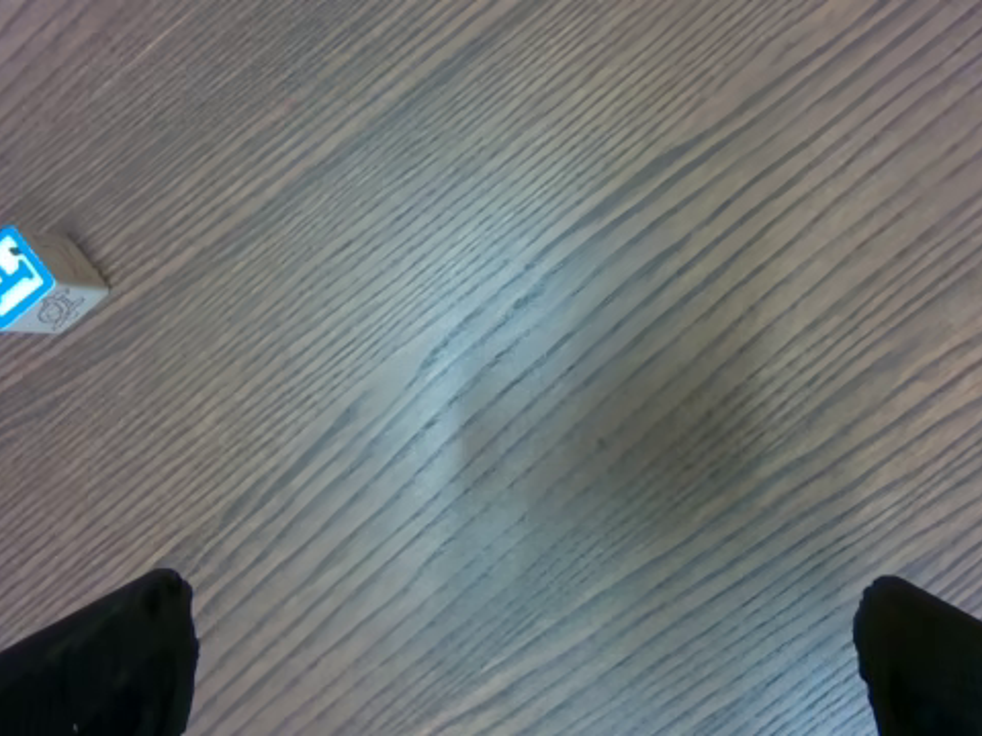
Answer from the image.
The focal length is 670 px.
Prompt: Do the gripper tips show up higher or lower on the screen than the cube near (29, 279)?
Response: lower

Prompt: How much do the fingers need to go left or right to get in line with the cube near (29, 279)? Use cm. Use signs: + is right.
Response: -19.4

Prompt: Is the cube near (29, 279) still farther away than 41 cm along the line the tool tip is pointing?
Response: no

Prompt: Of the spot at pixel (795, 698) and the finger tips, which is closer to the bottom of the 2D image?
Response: the spot at pixel (795, 698)

